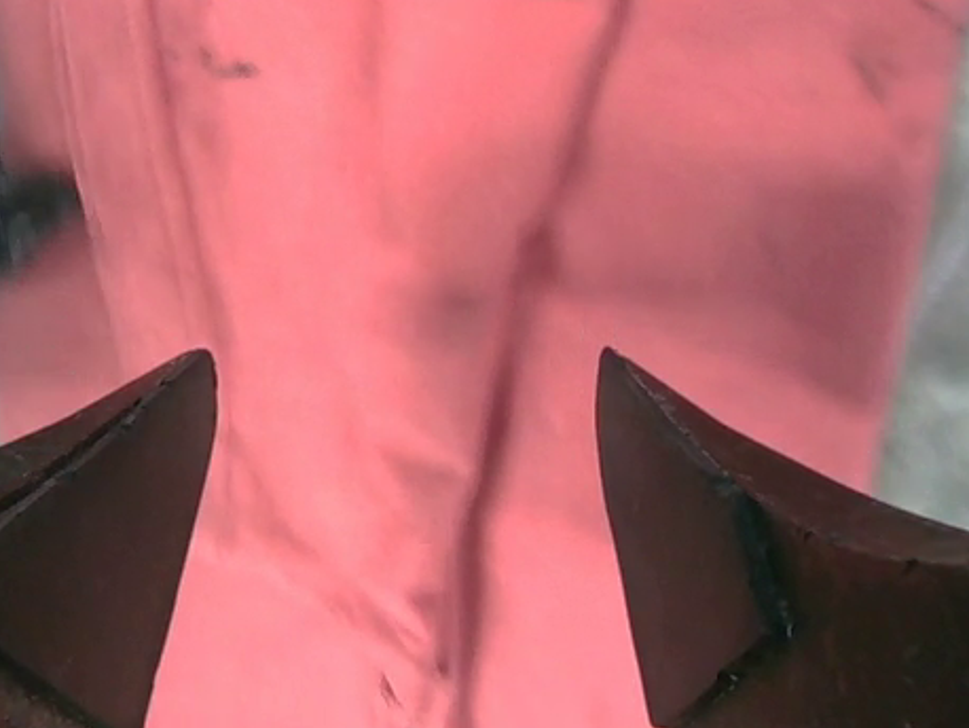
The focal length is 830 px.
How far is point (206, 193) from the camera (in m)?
0.209
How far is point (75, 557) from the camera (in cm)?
9.2
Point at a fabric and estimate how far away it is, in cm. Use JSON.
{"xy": [445, 83], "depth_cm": 18.4}
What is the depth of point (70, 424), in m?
0.107
